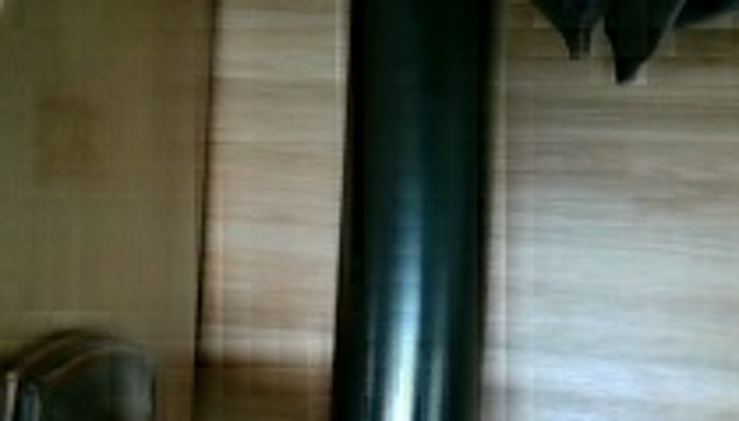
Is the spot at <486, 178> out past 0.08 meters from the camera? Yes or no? Yes
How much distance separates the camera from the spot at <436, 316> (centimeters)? 14.7
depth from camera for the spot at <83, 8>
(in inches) 6.5
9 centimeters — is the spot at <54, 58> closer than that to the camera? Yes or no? No
